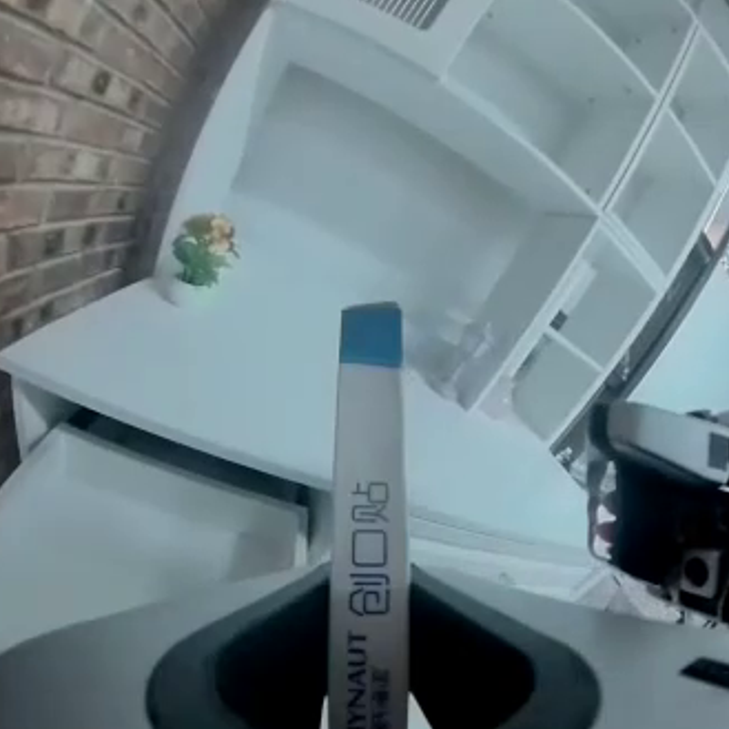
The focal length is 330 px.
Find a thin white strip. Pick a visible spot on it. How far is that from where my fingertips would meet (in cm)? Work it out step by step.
Where the fingertips would meet: pixel (381, 559), depth ≈ 11.0 cm
Thin white strip: pixel (371, 506), depth ≈ 9.5 cm
Forward = object depth - fingertip depth = 9.5 - 11.0 = -1.5 cm
Right of the fingertips ≈ -0.4 cm
Down from the fingertips ≈ -2.4 cm
Straight-line distance = √(forward² + right² + down²) = √((-1.5)² + (-0.4)² + (-2.4)²) = 2.9 cm
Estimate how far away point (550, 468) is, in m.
0.692
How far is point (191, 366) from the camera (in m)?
0.370
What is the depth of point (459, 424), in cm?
64.4
